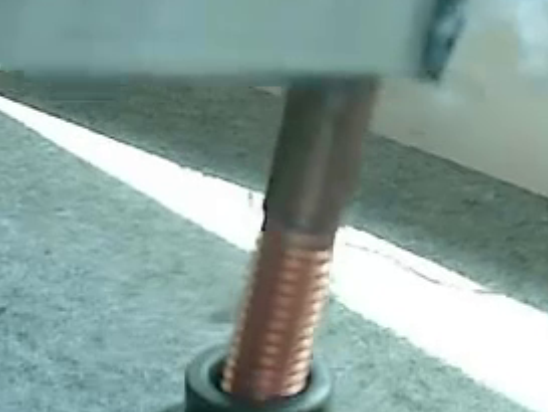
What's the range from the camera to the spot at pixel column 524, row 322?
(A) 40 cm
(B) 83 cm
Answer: (A)
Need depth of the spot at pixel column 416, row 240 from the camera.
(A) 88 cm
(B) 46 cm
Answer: (B)
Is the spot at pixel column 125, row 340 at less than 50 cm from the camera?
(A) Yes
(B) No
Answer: (A)
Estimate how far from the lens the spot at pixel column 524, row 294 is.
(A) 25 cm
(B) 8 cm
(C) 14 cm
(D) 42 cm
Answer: (D)
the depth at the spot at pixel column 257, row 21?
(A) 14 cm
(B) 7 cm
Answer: (B)
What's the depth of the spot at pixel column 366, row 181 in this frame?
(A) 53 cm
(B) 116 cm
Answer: (A)
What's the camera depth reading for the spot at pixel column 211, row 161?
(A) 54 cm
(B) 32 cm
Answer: (A)
